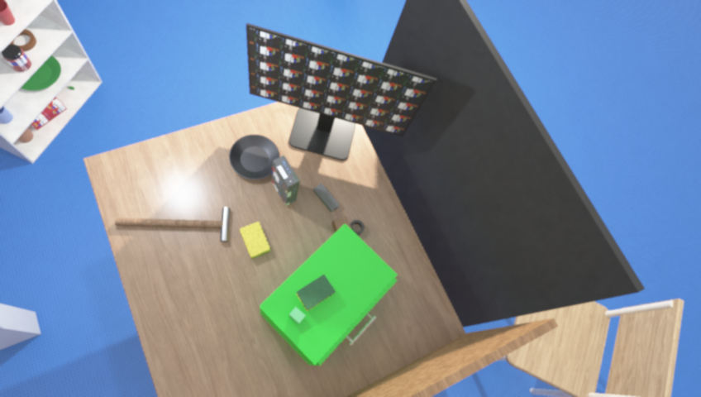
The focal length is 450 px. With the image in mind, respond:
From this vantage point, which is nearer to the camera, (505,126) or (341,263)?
(505,126)

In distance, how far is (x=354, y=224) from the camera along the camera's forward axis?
1.547 m

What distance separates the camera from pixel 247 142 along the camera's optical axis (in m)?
1.568

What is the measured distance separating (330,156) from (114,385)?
1.464 m

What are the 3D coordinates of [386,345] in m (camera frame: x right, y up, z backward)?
(0.113, -0.462, -1.427)

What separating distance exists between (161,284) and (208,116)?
142.7 cm

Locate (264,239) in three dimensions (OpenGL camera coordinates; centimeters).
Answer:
(-27.5, -13.0, -144.2)

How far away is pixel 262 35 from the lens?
1.216 metres

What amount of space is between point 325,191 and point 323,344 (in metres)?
0.525

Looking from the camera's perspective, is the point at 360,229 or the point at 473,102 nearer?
the point at 473,102

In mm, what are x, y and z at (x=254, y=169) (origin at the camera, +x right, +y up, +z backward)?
(-328, 97, -1546)

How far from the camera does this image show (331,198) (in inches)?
60.77

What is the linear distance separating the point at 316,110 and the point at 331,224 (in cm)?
38.4

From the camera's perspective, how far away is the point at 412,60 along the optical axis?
1.535m

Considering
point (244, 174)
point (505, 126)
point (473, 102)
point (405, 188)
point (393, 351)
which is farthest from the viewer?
point (405, 188)

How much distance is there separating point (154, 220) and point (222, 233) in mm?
212

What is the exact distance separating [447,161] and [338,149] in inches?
15.17

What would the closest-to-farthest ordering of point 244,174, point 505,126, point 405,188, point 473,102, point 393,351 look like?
point 505,126 < point 473,102 < point 393,351 < point 244,174 < point 405,188

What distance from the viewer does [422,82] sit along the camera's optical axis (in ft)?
4.130

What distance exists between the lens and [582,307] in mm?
2079

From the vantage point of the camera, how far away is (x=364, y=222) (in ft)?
5.104

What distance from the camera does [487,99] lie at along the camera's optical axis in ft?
4.110
